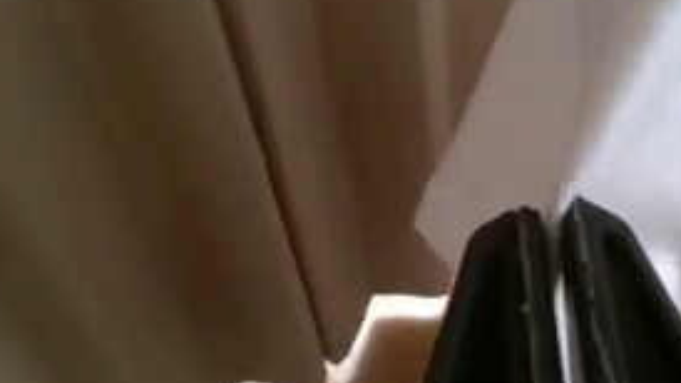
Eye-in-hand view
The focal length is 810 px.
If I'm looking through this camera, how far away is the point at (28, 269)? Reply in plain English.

It's roughly 87.4 cm from the lens.

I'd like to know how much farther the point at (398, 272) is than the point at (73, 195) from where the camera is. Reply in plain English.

It's 40.5 cm deeper.

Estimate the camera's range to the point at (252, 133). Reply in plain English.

Somewhere near 87.5 cm.

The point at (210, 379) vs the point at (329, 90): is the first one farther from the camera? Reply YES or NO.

YES

